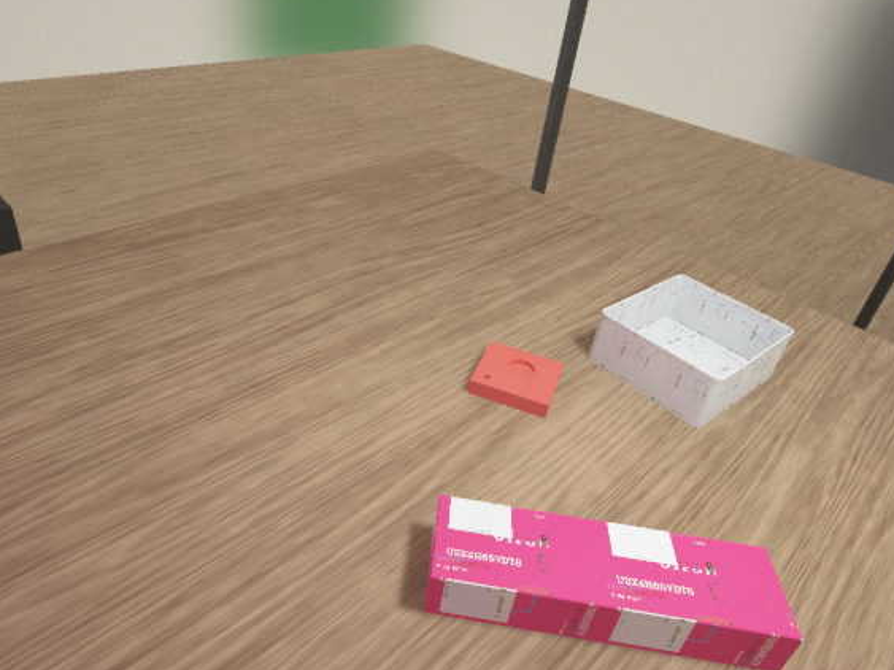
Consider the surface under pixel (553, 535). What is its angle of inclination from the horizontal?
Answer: approx. 0 deg
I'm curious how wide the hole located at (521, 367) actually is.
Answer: approx. 2.8 cm
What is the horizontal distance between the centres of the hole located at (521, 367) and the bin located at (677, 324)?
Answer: approx. 19.4 cm
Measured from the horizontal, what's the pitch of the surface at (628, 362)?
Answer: approx. 90 deg
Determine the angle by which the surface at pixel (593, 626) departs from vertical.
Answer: approx. 0 deg
